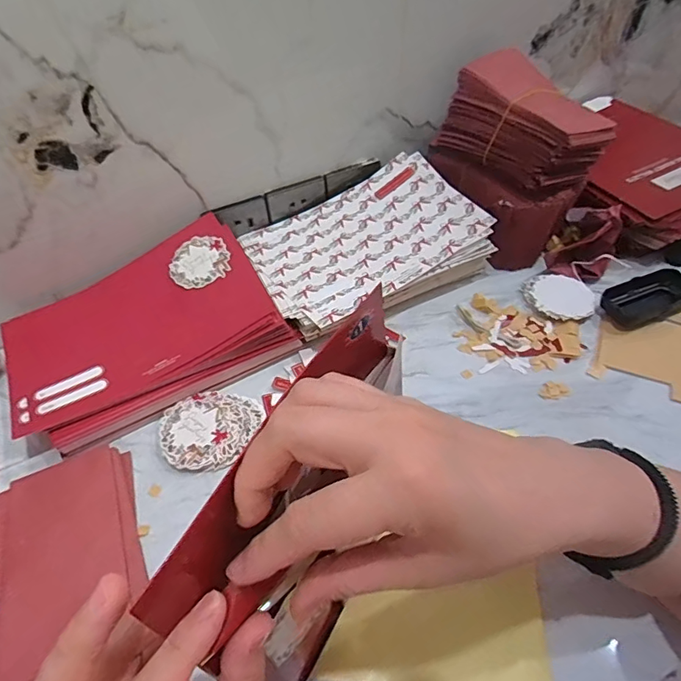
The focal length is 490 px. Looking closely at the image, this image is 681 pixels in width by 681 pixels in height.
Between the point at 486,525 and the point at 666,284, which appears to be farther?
the point at 666,284

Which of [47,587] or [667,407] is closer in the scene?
[47,587]

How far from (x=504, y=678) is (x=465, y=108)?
0.60 metres

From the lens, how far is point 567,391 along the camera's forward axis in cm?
50.2

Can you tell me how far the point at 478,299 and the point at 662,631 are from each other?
14.10 inches

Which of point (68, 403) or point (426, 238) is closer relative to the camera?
point (68, 403)

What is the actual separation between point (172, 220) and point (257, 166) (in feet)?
0.40

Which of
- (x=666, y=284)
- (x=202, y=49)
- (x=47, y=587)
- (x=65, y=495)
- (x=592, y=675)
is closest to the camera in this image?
(x=592, y=675)

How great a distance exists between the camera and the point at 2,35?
0.42 metres

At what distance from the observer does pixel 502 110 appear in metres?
0.57

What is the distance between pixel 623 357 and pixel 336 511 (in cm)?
46.8

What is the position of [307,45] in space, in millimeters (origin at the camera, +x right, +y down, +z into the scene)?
(-37, -326, 540)

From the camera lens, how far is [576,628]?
0.36 meters

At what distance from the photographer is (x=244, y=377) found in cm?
53.1

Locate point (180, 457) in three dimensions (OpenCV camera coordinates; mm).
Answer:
(-151, 111, 463)

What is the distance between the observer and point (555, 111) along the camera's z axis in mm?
557

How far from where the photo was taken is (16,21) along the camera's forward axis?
417mm

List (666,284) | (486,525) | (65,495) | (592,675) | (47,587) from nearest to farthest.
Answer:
(486,525)
(592,675)
(47,587)
(65,495)
(666,284)

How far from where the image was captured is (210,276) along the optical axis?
54.9 cm

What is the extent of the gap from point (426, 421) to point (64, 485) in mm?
398

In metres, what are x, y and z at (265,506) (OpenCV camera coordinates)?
(-0.031, 0.068, 0.202)

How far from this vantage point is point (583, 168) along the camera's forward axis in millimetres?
573

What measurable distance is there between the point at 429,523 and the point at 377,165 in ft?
1.90
